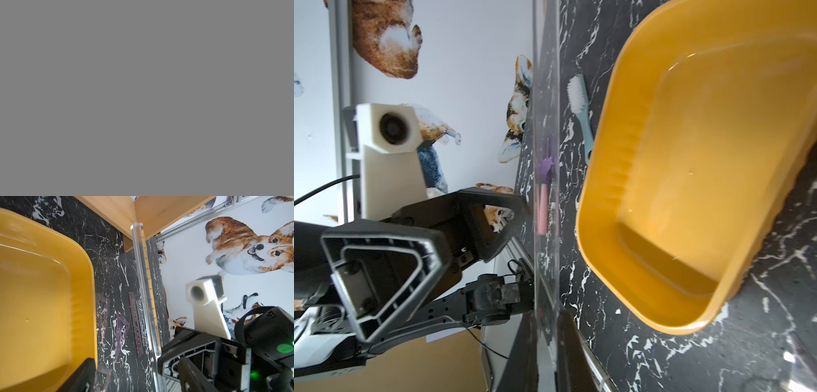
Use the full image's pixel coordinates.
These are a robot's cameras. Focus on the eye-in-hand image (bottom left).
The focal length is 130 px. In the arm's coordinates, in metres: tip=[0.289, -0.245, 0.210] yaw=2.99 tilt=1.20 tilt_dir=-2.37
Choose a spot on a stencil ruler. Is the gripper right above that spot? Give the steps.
Stencil ruler: pixel (135, 325)
Spot straight below the gripper: (31, 355)
Gap right in the image ≈ 0.281 m
Gap up in the image ≈ 0.073 m
Image right, in the arm's axes = (cos(yaw), sin(yaw)) = (cos(2.99), sin(2.99)) = (-0.989, 0.151)
Image up, in the arm's axes = (-sin(yaw), cos(yaw)) = (-0.151, -0.989)
Move = gap right × image right + gap up × image up = 0.281 × (-0.989, 0.151) + 0.073 × (-0.151, -0.989) = (-0.289, -0.030) m
Target = tip + move = (0.289, -0.245) + (-0.289, -0.030) = (0.000, -0.275) m
Distance to move = √((-0.289)² + (-0.030)²) = 0.291 m
Lined up (within 0.02 m)? 0.291 ≥ 0.02, so no
